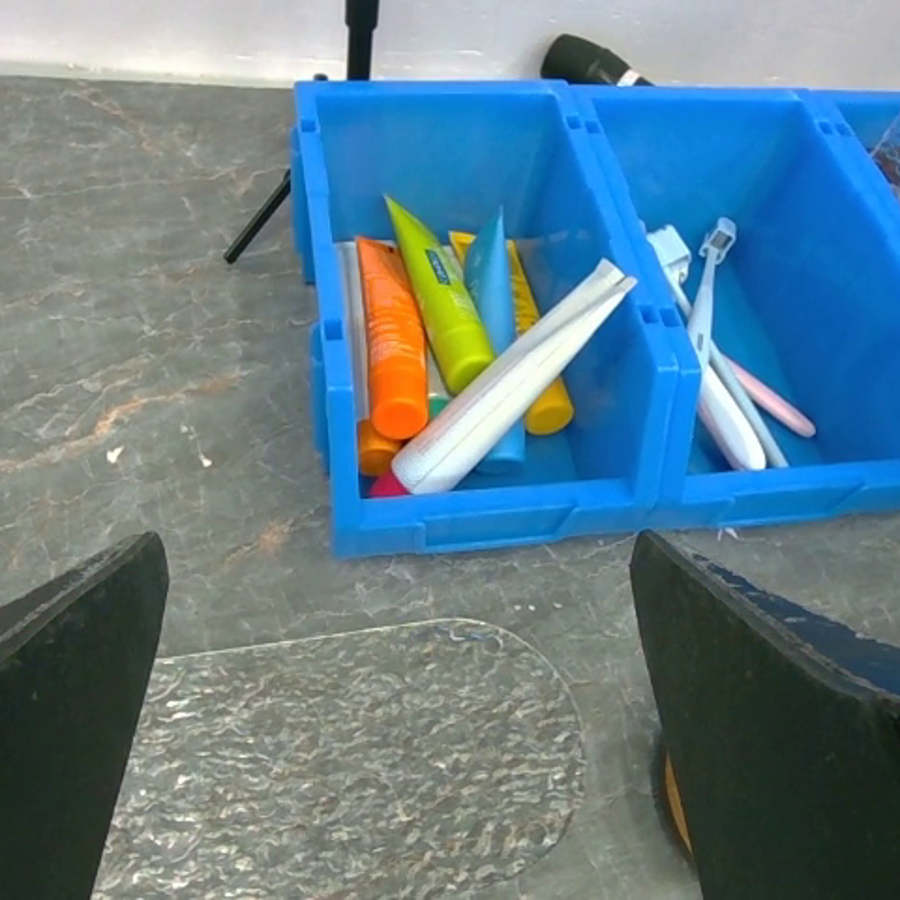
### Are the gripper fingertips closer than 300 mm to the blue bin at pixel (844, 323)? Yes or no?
No.

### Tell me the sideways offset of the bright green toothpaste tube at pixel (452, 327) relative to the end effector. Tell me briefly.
Looks like 26 mm to the right.

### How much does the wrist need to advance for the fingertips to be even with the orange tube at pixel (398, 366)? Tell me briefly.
About 207 mm, forward only.

